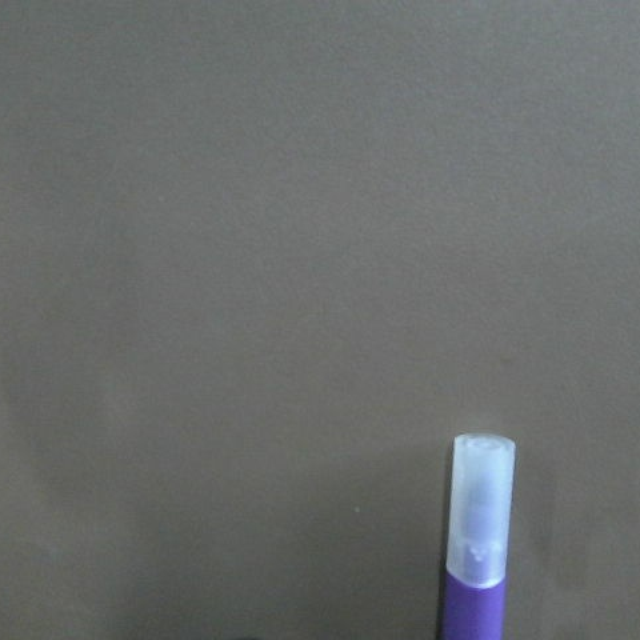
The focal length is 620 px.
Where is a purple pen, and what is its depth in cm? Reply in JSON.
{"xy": [483, 456], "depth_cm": 15.6}
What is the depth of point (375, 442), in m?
0.17
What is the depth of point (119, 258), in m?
0.16
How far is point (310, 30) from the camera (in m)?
0.15
